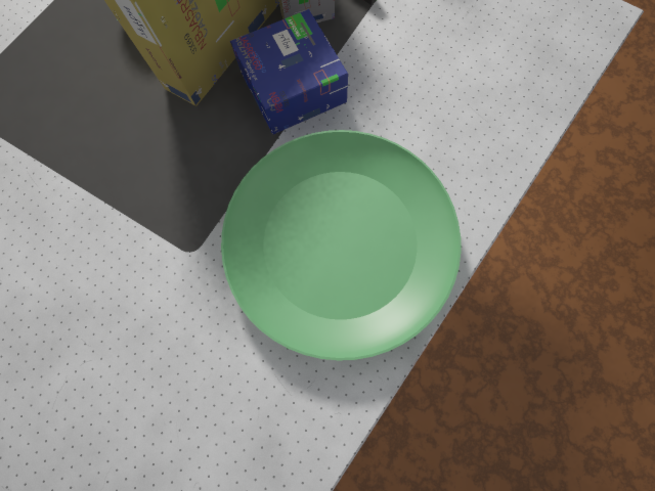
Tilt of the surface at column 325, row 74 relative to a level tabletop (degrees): 0
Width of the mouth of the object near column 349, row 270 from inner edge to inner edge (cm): 19.2
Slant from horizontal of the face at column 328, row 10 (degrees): 90
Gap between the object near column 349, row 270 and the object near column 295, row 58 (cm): 2.7
